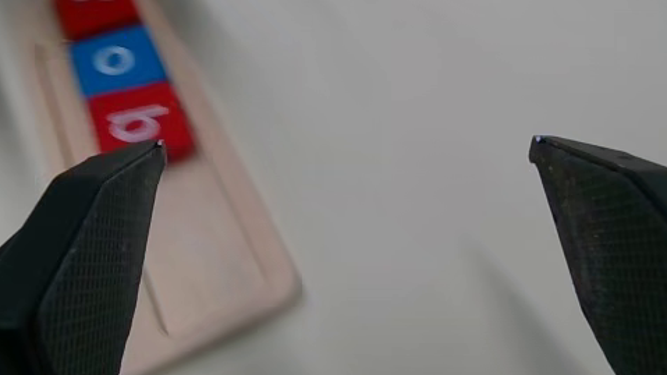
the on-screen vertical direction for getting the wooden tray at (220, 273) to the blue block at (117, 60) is up
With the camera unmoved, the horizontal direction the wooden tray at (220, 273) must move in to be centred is right.
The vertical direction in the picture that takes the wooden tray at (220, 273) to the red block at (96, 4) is up.
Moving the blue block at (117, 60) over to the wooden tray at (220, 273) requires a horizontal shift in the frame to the right.
